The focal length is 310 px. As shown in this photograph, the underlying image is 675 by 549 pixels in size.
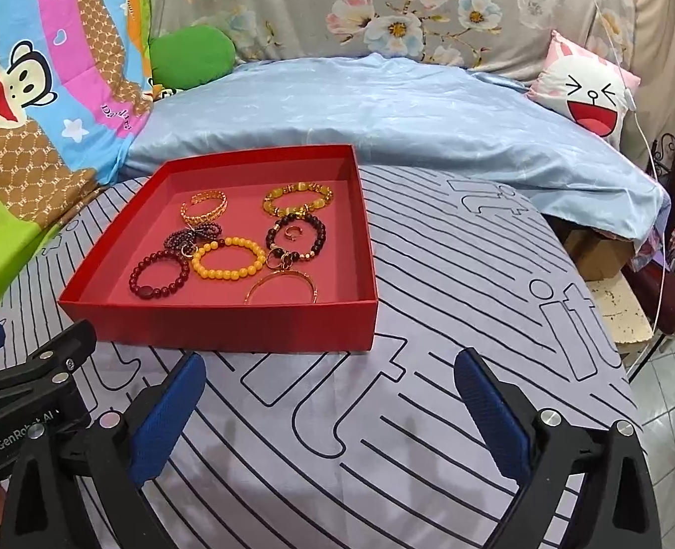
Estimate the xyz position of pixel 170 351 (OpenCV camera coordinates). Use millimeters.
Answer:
(-123, 57, 200)

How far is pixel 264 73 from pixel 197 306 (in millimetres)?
991

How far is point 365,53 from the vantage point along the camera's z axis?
3.121ft

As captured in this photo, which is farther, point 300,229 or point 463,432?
point 300,229

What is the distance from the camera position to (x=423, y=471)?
142 millimetres

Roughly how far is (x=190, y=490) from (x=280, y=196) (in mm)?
301

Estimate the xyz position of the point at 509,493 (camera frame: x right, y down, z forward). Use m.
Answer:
(0.100, 0.127, 0.124)

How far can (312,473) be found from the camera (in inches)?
5.71

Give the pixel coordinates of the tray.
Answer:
[239,327]

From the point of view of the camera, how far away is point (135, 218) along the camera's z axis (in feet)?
0.901

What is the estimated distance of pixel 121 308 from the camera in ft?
0.540

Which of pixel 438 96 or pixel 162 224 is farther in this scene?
pixel 438 96

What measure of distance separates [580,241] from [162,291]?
2.200 feet

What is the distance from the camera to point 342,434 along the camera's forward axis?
16.1 centimetres

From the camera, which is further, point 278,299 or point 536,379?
point 278,299

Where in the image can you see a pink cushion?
(587, 93)

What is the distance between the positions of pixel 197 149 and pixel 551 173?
1.968 feet

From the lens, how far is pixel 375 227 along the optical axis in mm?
297

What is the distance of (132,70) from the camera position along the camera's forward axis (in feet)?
1.843
